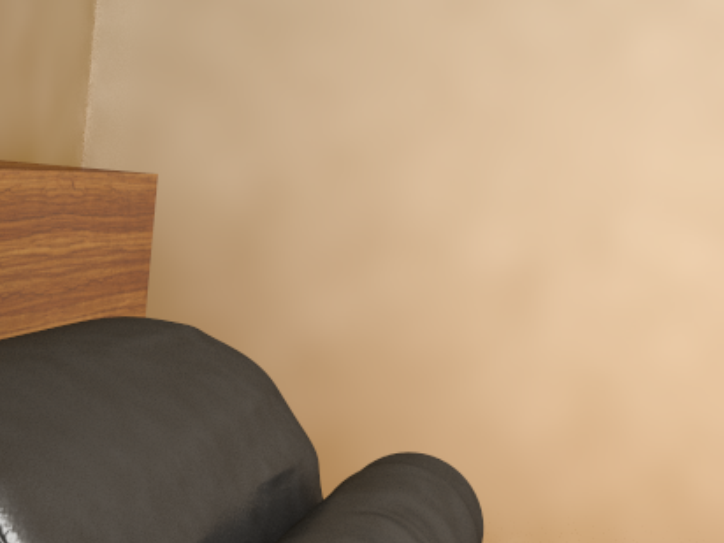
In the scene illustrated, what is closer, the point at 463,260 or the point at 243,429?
the point at 243,429

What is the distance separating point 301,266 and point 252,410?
91.9 inches

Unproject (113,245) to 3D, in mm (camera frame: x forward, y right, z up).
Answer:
(2634, -406, 46)

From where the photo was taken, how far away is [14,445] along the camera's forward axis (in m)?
0.91

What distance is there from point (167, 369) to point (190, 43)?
2.49 meters

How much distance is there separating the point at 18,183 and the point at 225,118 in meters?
1.40

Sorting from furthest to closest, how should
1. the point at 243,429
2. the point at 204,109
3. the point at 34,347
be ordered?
1. the point at 204,109
2. the point at 243,429
3. the point at 34,347

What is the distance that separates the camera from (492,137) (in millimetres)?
3495

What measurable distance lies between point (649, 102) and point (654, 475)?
0.84m

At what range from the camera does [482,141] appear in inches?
138

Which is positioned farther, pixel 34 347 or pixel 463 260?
pixel 463 260

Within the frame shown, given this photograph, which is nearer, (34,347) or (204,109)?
(34,347)

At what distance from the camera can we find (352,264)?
11.7 feet

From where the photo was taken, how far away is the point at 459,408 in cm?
354

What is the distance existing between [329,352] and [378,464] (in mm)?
2296

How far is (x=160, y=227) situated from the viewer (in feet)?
12.0

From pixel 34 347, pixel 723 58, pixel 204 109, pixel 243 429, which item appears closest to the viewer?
pixel 34 347

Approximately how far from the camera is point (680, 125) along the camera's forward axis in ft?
11.2

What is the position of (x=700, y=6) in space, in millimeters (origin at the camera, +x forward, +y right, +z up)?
(3388, 754, 593)

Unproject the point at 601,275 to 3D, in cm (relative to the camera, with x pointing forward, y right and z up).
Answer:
(346, 54, -1)

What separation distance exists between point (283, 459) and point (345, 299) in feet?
7.60

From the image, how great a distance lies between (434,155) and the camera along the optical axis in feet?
11.5

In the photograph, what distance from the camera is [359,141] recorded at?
355cm
